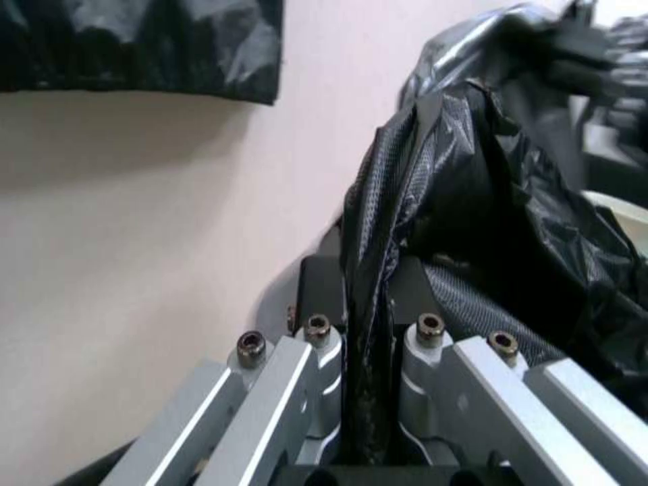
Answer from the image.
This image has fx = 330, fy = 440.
What distance separates the point at (x=385, y=61) from the camera, in metres? Roughly is fine.

Approx. 0.52 m.

The point at (x=385, y=61) is how far from the point at (x=407, y=355), in metres? Roughly is fine.

Approx. 0.50 m.

Work out whether the point at (x=260, y=426) or the point at (x=407, y=355) is the more distant one.

The point at (x=407, y=355).

Work out how far the point at (x=418, y=276) is from the camera's viewpoint. (Unit: metres) Roughly is fine.

Approx. 0.12 m.

How far from the point at (x=418, y=276) is the point at (x=288, y=193), in metres? Roughly is fine.

Approx. 0.37 m.

distance the point at (x=322, y=268) and the point at (x=260, y=426)
(Unit: metres) Roughly is fine.

Approx. 0.06 m.

How far into the scene is the point at (x=288, y=193), counting from the camera, in metres? Roughly is fine.

Approx. 0.47 m.

Relative to the camera, is the point at (x=125, y=167) nearer than the point at (x=322, y=268)? Write 1 for yes and 0 for no.

0

